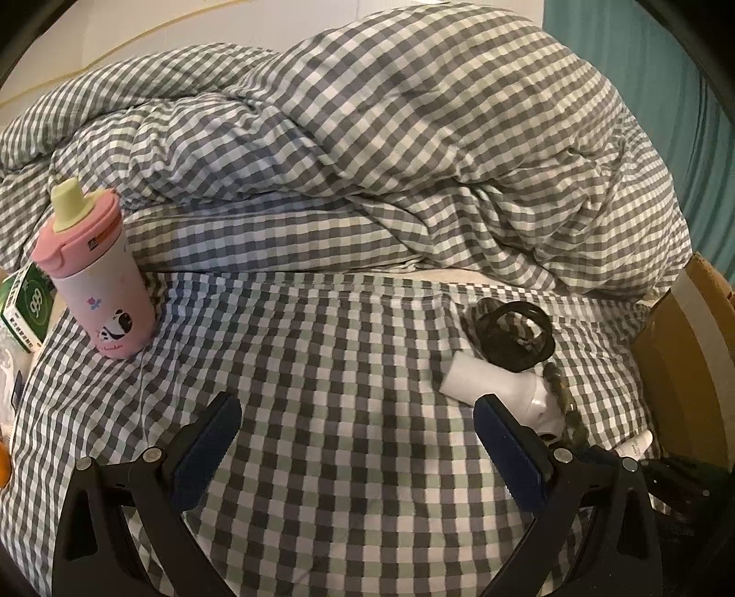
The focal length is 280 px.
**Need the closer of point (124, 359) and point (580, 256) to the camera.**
I'd say point (124, 359).

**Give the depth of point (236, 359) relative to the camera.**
7.9 inches or so.

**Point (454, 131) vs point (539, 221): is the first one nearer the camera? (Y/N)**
Y

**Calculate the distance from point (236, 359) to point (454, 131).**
That's roughly 10.2 inches.

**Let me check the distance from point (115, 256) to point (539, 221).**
15.2 inches

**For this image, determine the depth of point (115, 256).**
About 6.0 inches from the camera.

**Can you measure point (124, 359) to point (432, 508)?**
They're about 10.8 inches apart.

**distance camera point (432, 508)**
Point (432, 508) sits about 5.3 inches away.

